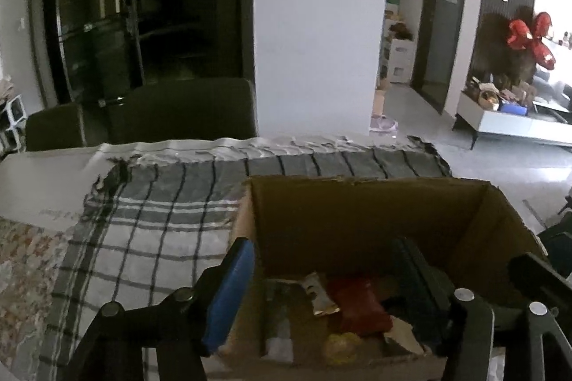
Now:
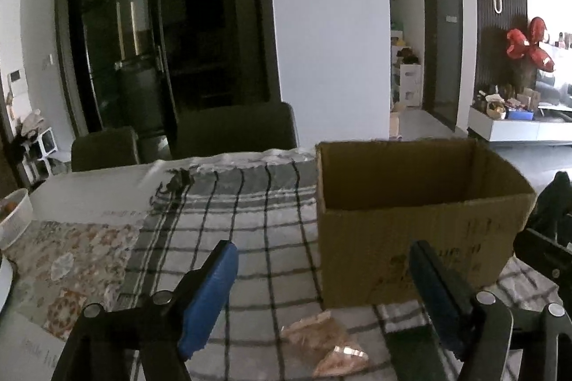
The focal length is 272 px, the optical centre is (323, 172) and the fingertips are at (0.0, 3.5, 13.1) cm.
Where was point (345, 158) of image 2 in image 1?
[288, 199]
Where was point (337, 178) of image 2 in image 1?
[278, 221]
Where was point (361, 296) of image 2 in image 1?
[301, 378]
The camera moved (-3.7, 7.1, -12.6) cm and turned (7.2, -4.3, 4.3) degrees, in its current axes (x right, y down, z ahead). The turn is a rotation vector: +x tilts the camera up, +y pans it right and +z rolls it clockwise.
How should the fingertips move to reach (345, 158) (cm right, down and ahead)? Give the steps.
Match in image 1: (288, 199)
Lens distortion: small
Without the rotation = (288, 199) rotated by (-7.2, 4.3, -4.3) degrees = (312, 236)
Parallax in y = 236 - 158 = 78 px
Pixels from centre = 236 - 172 = 64 px
Depth = (focal length · move down - pixels from centre · move ahead) / parallax = (272 · 7.1 - 64 · (-12.6)) / 78 = (1931.2 - (-806.4)) / 78 = 2737.6 / 78 = 35.1 cm
Right of the camera = (x - centre x) · depth / focal length = (345 - 323) · 35.1 / 272 = 2.8 cm
Down from the camera = (y - centre y) · depth / focal length = (158 - 172) · 35.1 / 272 = -1.8 cm
From the fingertips = (right, down, depth) - fingertips = (2.8, -1.8, 35.1) - (0.0, 3.5, 13.1) = (2.8, -5.3, 22.0) cm
Between the fingers? no
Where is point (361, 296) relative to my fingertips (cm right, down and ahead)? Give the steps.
Match in image 1: (301, 378)
Lens distortion: too large to triangulate
Depth ≈ 28.0 cm
Right of the camera ≈ 4.3 cm
Down from the camera ≈ 13.9 cm
From the fingertips = (right, down, depth) - fingertips = (4.3, 13.9, 28.0) - (0.0, 3.5, 13.1) = (4.3, 10.4, 14.9) cm
Between the fingers? no
